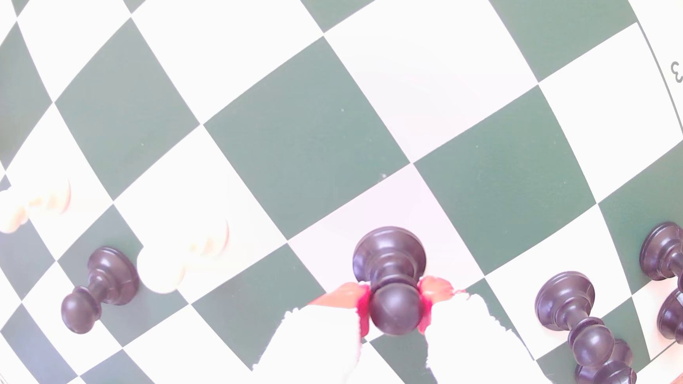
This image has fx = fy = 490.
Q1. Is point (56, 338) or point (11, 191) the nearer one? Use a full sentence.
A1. Looking at point (56, 338) and point (11, 191), what sits nearer the lens is point (11, 191).

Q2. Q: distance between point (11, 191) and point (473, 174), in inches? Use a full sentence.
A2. The distance of point (11, 191) from point (473, 174) is about 4.8 inches.

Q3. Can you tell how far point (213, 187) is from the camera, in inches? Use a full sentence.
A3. The distance between the lens and point (213, 187) is 4.6 inches.

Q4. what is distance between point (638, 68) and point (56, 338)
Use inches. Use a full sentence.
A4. Taking depth into account, point (638, 68) and point (56, 338) are 8.2 inches apart.

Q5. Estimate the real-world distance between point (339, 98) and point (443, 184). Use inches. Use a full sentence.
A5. The real-world distance between point (339, 98) and point (443, 184) is approximately 1.3 inches.

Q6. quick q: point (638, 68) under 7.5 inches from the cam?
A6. Yes.

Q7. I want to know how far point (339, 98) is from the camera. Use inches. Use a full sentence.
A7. The depth of point (339, 98) is 4.3 inches.

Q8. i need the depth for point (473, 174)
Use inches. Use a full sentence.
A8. The camera sees point (473, 174) at a depth of 4.4 inches.

